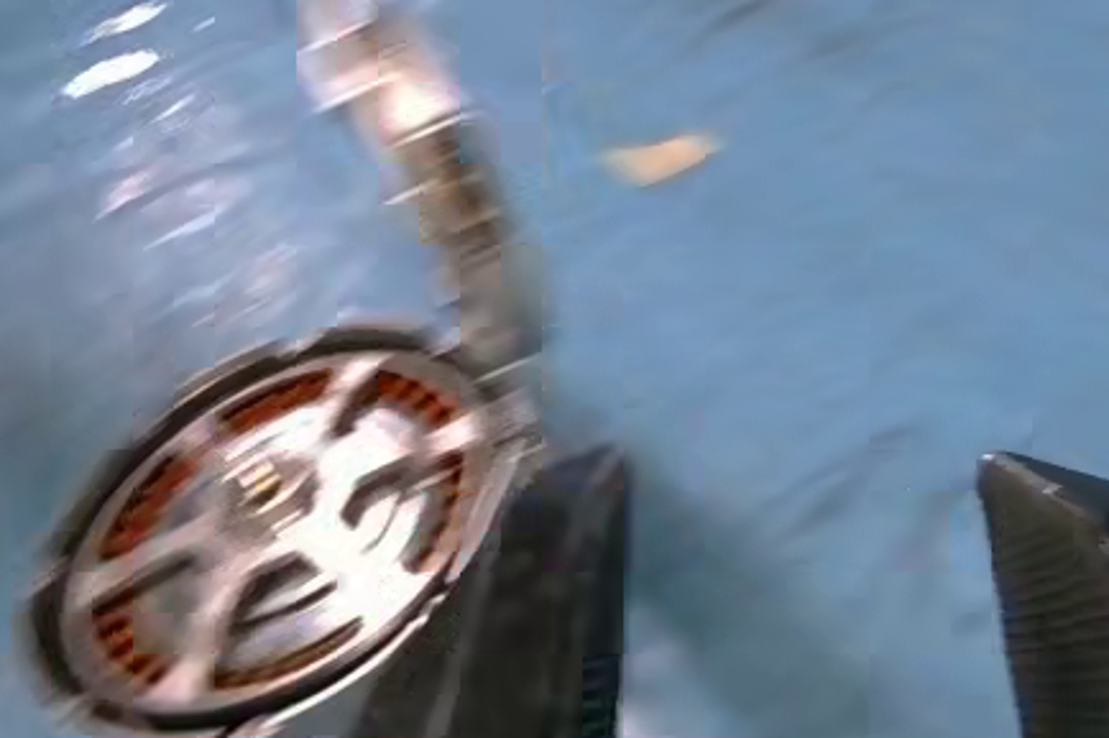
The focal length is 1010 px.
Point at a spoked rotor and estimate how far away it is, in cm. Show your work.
Position in the image: (274, 524)
Opposite edges: (97, 727), (444, 353)
Span in the image = sqrt((444 - 97)**2 + (727 - 353)**2) = 510 px
True span ~ 8.8 cm
Distance from the camera = focal length * true span / span in the image = 1010 * 8.8 / 510 = 17.4 cm
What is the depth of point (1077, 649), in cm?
8.0
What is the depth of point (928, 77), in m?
0.296
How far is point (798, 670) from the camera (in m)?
0.173
